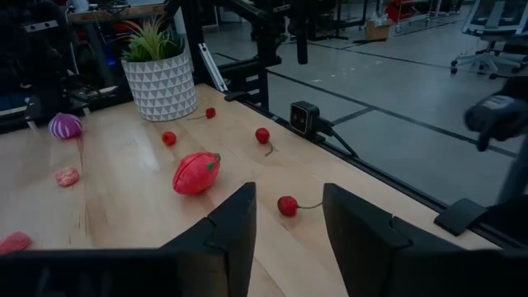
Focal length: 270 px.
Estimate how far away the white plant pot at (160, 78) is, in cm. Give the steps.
Real span ≈ 12.7 cm
Edge pixels: (131, 92), (193, 84)
Apparent span = √((193 - 131)² + (92 - 84)²) = 63 px
Distance from the camera = focal length · real span / apparent span = 270 · 12.7 / 63 = 54.4 cm
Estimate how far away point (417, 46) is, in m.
4.208
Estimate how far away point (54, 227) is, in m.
0.325
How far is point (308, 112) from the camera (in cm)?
44.5
